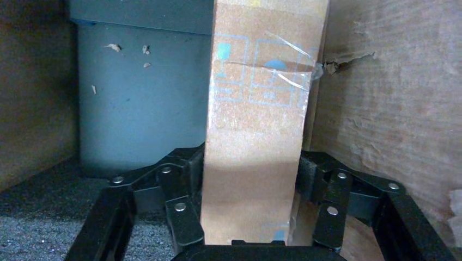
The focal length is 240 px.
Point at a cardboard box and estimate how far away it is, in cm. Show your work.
Pixel: (267, 31)
Edges: (208, 117), (303, 125)
Apparent size = sqrt((303 - 208)**2 + (125 - 117)**2) = 95 px
True size ~ 5.0 cm
Depth = focal length * true size / apparent size = 240 * 5.0 / 95 = 12.6 cm
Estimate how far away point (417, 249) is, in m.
0.07
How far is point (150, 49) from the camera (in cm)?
25.4
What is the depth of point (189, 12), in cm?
23.9
